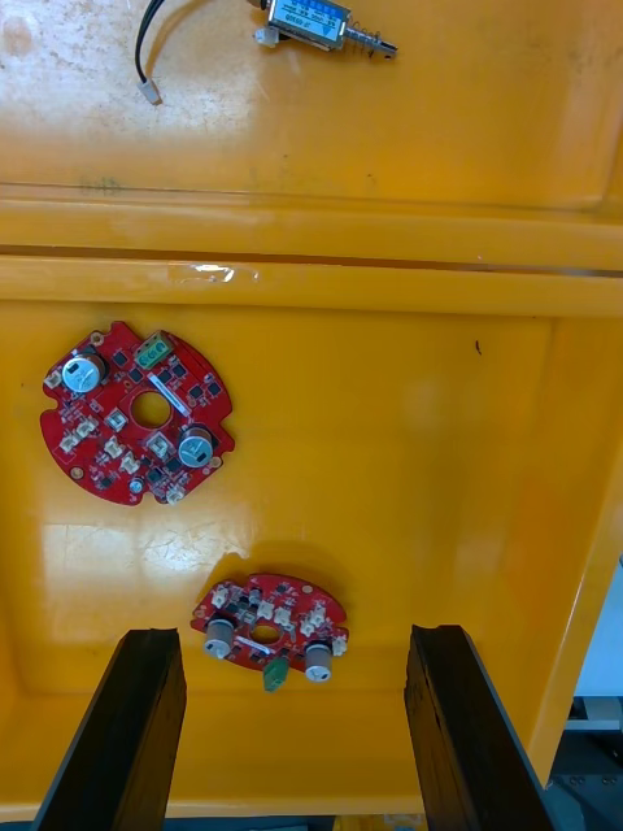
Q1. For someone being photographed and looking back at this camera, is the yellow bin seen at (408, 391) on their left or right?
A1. left

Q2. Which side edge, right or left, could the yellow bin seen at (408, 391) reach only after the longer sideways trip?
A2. left

